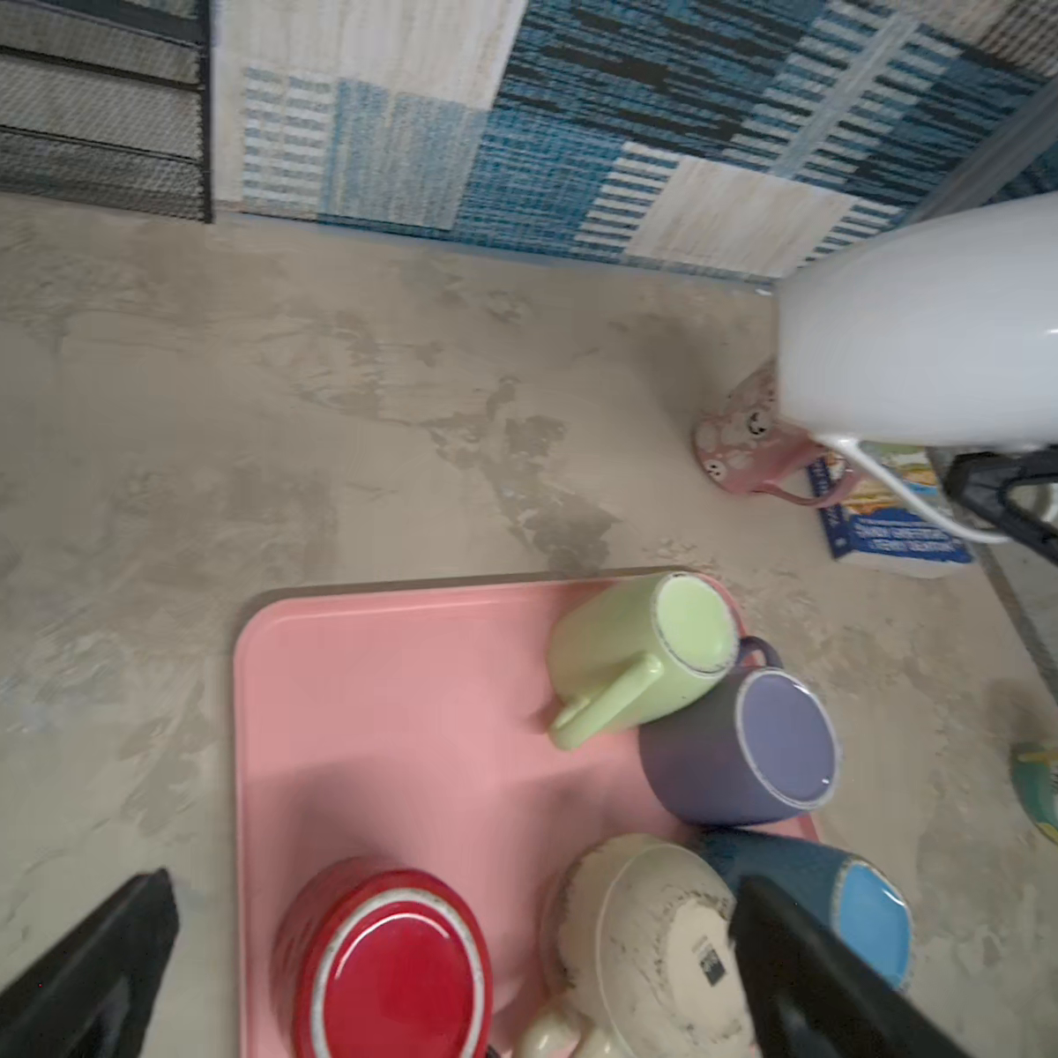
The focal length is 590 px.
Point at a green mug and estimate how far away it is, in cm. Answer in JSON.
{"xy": [642, 648], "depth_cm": 32.9}
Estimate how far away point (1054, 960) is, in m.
0.446
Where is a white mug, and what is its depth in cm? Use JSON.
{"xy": [642, 975], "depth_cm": 26.4}
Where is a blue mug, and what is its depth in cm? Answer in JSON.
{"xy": [830, 879], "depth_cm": 29.6}
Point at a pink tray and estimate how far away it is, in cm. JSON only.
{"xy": [395, 699], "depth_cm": 36.6}
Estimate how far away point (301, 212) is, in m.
0.538
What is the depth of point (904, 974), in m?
0.283
